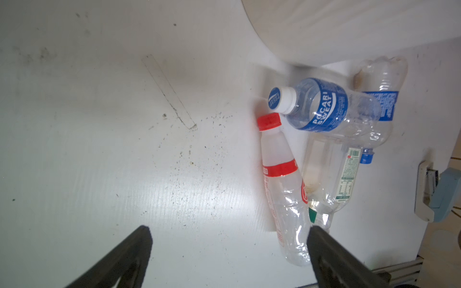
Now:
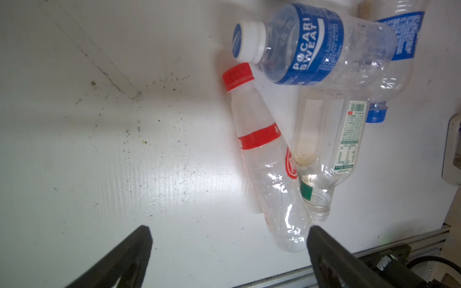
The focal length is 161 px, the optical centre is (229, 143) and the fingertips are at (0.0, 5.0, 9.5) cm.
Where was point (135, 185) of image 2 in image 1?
[177, 198]
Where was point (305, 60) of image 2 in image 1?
[321, 118]
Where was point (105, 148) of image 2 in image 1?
[162, 165]
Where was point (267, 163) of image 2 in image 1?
[287, 189]
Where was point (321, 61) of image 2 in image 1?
[332, 120]
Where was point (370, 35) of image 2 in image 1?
[364, 104]
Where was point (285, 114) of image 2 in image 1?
[297, 150]
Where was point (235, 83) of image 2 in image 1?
[268, 126]
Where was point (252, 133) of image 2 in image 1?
[278, 165]
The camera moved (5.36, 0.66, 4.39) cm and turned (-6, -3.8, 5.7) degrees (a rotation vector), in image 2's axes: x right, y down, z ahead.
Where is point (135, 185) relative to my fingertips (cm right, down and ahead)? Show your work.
Match in image 1: (177, 198)
Lens distortion: small
Without the rotation = (177, 198) rotated by (6, 3.8, -5.7) degrees = (195, 183)
Shift in x = 195 - 135 = 60 px
Pixels from centre = 195 - 229 = -34 px
Depth = (focal length * move right - pixels from centre * move ahead) / shift = (161 * 5.36 - (-34) * 4.39) / 60 = (862.96 - (-149.26)) / 60 = 1012.22 / 60 = 16.9 cm
Right of the camera ~ -10.0 cm
Down from the camera ~ 4.1 cm
From the fingertips = (right, down, depth) - fingertips = (-10.0, 4.1, 16.9) - (0.0, 5.0, 9.5) = (-10.0, -0.9, 7.4) cm
Between the fingers? no
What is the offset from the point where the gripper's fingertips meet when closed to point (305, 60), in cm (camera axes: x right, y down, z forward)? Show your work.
Match in image 1: (321, 118)
Lens distortion: small
Without the rotation = (321, 118) rotated by (6, 3.8, -5.7) degrees = (334, 89)
Shift in x = 334 - 305 = 29 px
Pixels from centre = 334 - 229 = 105 px
Depth = (focal length * move right - pixels from centre * move ahead) / shift = (161 * 5.36 - 105 * 4.39) / 29 = (862.96 - 460.95) / 29 = 402.01 / 29 = 13.9 cm
Right of the camera ~ 6.5 cm
Down from the camera ~ -6.7 cm
From the fingertips = (right, down, depth) - fingertips = (6.5, -6.7, 13.9) - (0.0, 5.0, 9.5) = (6.5, -11.7, 4.4) cm
Between the fingers? no
